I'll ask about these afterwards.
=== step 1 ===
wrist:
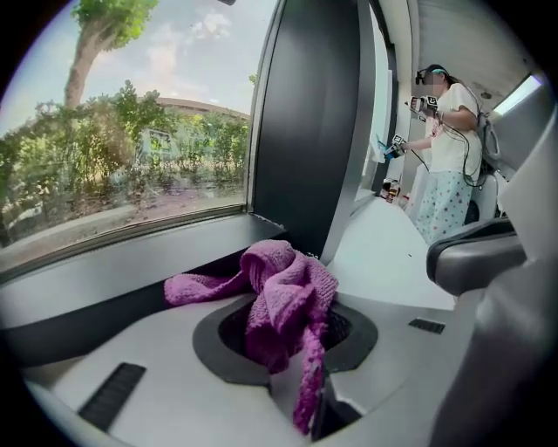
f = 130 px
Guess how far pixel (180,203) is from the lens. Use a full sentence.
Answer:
The distance between the lens and pixel (180,203) is 0.130 meters.
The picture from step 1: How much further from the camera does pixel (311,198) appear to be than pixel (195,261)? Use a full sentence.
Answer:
The depth of pixel (311,198) exceeds that of pixel (195,261) by 0.035 meters.
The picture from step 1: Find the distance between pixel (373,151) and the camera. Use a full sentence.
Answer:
Measured from the camera, pixel (373,151) is 0.871 meters away.
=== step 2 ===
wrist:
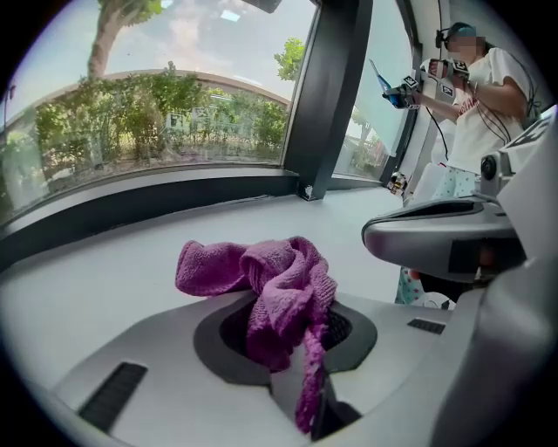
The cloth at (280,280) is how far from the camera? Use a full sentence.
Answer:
The camera sees the cloth at (280,280) at a depth of 0.071 meters.
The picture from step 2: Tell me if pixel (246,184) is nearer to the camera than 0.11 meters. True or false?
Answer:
False
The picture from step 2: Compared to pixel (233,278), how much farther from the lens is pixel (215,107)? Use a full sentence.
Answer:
Subtracting the depth of pixel (233,278) from that of pixel (215,107) gives 0.103 meters.
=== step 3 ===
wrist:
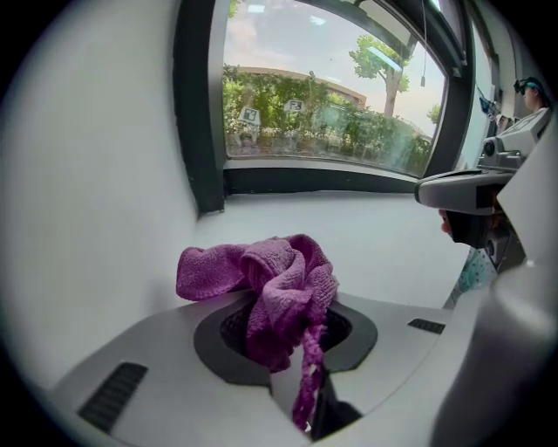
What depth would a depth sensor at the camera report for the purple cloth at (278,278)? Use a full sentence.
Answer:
Looking through the camera, the purple cloth at (278,278) is about 0.070 meters away.
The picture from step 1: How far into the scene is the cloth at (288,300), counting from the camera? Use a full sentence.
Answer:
In camera coordinates, the cloth at (288,300) has a depth of 0.067 meters.
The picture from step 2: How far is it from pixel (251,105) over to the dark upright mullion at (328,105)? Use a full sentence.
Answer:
The actual distance between pixel (251,105) and the dark upright mullion at (328,105) is close to 0.165 meters.
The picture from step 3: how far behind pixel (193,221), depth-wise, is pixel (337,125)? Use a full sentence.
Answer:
Depth-wise, pixel (337,125) exceeds pixel (193,221) by 0.114 meters.
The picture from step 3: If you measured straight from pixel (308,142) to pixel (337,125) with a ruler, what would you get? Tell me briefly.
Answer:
Straight-line distance, pixel (308,142) to pixel (337,125): 0.096 meters.
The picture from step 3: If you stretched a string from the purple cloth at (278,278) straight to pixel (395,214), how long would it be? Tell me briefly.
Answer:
Straight-line distance, the purple cloth at (278,278) to pixel (395,214): 0.346 meters.
